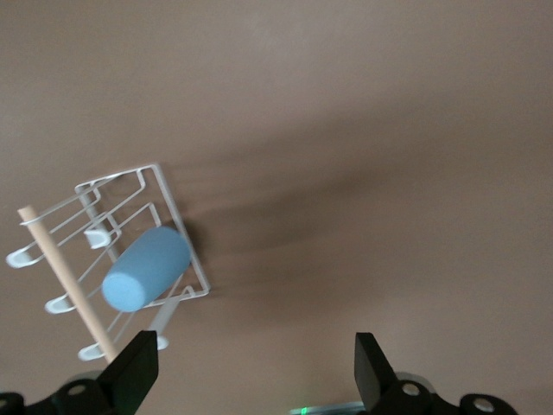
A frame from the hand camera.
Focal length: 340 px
> whether the small light-blue tapered plastic cup at pixel [146, 269] is farther from the viewer than the point at [522, 301]
Yes or no?
No.
> whether the point at [149, 265] is farther from the viewer than the point at [256, 308]
Yes or no?
No.
> whether the point at [226, 134] is farther from the viewer than the point at [3, 212]
Yes or no?
No.
